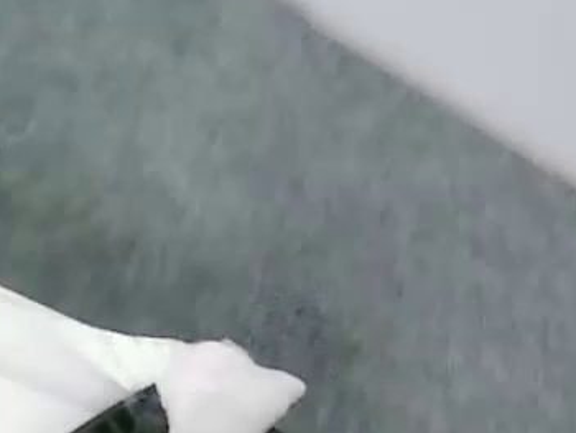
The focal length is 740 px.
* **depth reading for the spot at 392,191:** 37.2 centimeters.
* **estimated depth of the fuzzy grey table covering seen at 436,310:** 36.4 centimeters.
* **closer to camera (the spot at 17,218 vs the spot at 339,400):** The spot at 17,218.
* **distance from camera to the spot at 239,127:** 33.7 centimeters.
